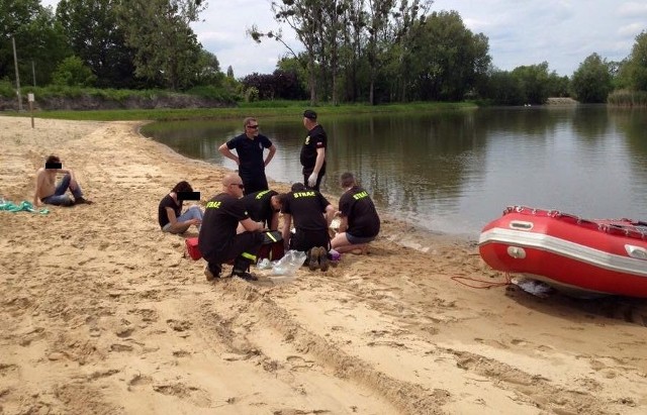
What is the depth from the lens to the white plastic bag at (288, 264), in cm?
590.6
